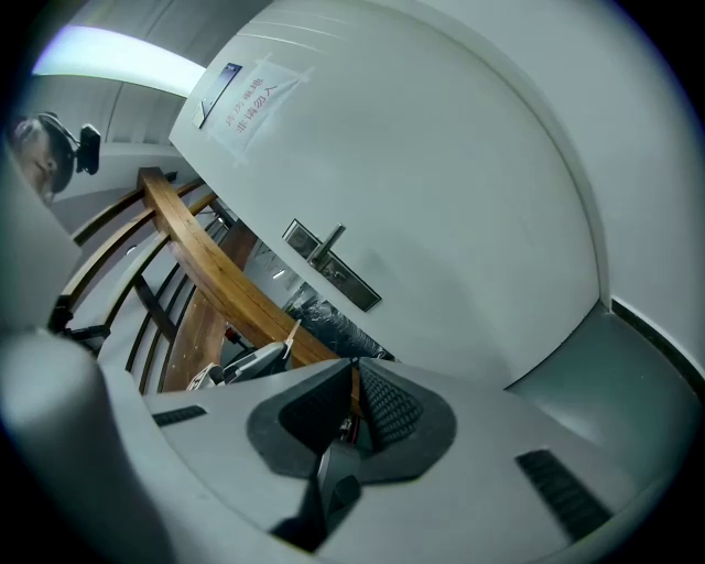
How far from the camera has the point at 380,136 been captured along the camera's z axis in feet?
1.10

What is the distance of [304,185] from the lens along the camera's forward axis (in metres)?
0.41

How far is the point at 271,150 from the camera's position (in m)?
0.39

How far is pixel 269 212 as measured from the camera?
17.91 inches

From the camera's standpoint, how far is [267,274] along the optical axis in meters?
3.07

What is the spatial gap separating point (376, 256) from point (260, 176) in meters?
0.42

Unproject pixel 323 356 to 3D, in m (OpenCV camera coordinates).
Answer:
(-0.144, 0.361, 0.735)

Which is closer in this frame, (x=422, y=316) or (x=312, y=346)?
(x=422, y=316)

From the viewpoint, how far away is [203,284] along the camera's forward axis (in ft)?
2.00

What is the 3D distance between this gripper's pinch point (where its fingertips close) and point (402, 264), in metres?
0.38

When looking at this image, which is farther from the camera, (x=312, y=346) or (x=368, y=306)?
(x=312, y=346)

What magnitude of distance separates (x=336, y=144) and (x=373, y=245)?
0.29 m

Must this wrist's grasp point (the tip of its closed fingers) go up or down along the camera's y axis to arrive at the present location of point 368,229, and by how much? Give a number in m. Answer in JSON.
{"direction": "up", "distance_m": 0.186}

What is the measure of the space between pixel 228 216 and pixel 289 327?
3.29 metres

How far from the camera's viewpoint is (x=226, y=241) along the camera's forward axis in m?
0.95

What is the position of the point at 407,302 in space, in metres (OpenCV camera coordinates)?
(0.159, 0.068, 0.482)

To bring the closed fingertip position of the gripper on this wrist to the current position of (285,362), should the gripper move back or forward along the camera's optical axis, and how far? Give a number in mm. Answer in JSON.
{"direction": "forward", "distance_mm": 133}

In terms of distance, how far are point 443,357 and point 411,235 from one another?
1.496ft

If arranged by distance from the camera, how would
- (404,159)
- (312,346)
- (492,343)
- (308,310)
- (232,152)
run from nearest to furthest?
(404,159) < (232,152) < (492,343) < (312,346) < (308,310)

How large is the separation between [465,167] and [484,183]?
6.4 centimetres

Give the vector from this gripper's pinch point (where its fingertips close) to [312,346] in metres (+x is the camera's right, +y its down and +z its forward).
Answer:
(-0.188, 0.259, 0.628)

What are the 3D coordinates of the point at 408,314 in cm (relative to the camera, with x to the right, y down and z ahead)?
(16.8, 10.8, 49.6)

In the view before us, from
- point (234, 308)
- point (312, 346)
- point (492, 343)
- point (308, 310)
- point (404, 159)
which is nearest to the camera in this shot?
point (404, 159)

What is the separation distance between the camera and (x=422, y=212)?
1.269 feet

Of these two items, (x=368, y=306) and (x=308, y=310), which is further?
(x=308, y=310)

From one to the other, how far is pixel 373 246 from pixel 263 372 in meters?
0.38

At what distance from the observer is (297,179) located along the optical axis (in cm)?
40.7
